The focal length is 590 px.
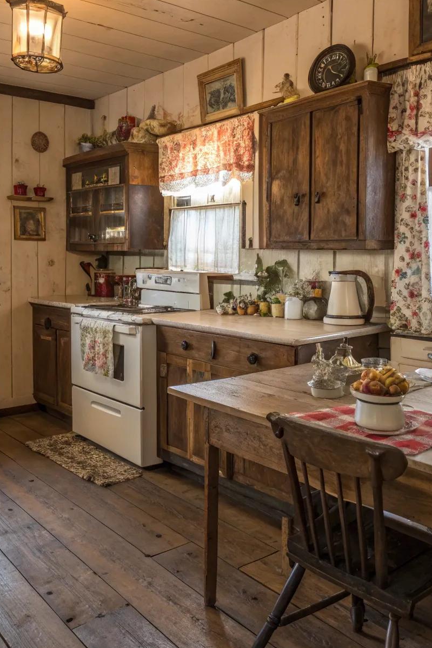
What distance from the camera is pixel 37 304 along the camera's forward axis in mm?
4805

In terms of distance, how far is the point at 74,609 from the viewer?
86.0 inches

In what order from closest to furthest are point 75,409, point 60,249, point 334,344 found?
point 334,344 → point 75,409 → point 60,249

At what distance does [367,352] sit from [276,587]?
124 centimetres

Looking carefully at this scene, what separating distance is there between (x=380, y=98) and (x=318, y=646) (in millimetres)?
2368

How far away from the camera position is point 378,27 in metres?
2.93

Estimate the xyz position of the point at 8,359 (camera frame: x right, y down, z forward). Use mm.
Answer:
(-1731, 294, 4873)

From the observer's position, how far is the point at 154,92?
14.7ft

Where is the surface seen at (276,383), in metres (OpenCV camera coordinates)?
(0.22, 0.22, 2.19)

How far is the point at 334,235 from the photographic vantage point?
2.96m

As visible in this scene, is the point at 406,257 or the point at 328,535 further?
the point at 406,257

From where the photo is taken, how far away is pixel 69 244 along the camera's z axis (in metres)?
5.14

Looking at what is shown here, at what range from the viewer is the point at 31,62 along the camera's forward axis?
2636 mm

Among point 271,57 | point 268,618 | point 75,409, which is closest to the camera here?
point 268,618

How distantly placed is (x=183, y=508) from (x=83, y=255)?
2.93 m

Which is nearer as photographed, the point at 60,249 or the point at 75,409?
the point at 75,409

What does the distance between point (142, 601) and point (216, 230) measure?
2477 mm

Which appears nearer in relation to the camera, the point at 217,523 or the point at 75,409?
the point at 217,523

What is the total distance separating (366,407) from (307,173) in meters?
1.81

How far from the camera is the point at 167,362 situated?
3479 mm

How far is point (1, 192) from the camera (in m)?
4.74

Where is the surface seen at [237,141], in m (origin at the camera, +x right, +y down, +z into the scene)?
(0.14, -1.16, 3.68)

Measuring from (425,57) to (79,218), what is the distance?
10.3ft
